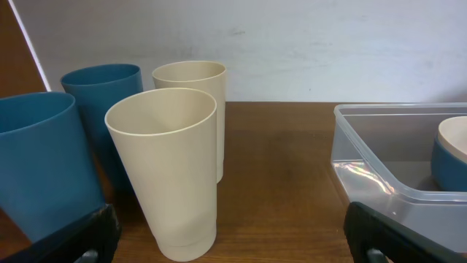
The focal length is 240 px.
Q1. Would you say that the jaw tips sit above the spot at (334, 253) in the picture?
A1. yes

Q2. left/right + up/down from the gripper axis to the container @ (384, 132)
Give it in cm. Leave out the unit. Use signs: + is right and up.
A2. [+23.8, -9.2]

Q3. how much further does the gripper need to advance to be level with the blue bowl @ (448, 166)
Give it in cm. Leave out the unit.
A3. 17.7

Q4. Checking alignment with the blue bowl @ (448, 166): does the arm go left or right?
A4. right

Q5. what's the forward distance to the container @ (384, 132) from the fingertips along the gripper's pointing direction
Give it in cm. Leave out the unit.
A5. 26.4

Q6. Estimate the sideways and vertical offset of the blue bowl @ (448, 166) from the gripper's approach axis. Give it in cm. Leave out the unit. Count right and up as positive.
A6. [+27.0, -9.7]

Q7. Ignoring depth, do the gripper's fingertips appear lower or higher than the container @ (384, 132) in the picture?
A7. lower

